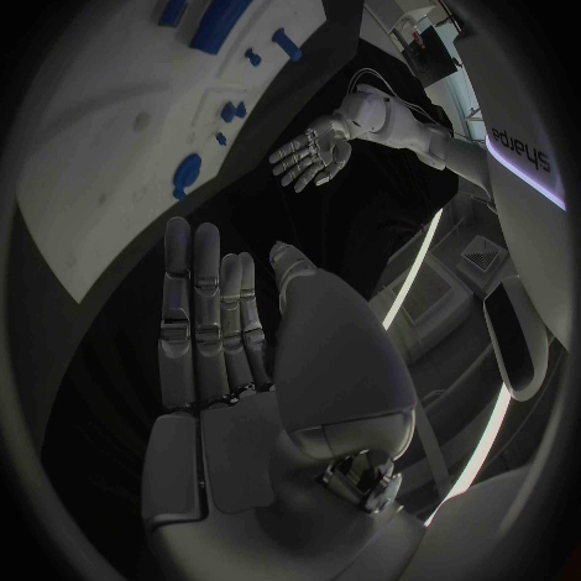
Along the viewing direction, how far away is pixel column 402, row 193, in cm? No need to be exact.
About 103 cm.
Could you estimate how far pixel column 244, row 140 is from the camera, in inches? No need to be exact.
It's roughly 14 in from the lens.
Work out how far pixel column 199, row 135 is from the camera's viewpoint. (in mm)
Approximately 190 mm.
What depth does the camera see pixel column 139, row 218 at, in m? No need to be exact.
About 0.19 m from the camera.
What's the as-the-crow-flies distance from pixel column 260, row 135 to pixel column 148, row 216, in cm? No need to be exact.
Approximately 36 cm.
